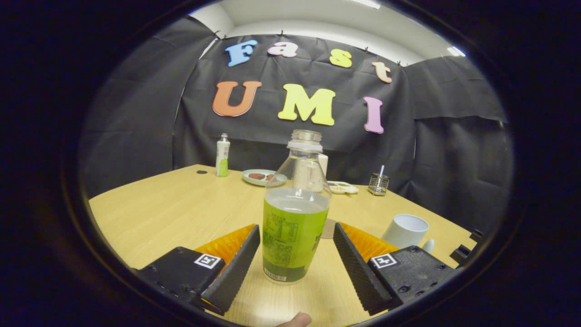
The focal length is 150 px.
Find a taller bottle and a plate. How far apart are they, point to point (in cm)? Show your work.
Taller bottle: pixel (297, 196), depth ≈ 11.0 cm
Plate: pixel (259, 182), depth ≈ 54.8 cm
Difference across the image ≈ 14.4 cm
Depth difference = 54.8 − 11.0 = 43.8 cm
Distance = √(difference across the image² + depth difference²) = √(14.4² + 43.8²) = 46.1 cm
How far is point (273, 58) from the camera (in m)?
0.77
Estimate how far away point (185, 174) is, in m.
0.52
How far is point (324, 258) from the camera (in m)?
0.20
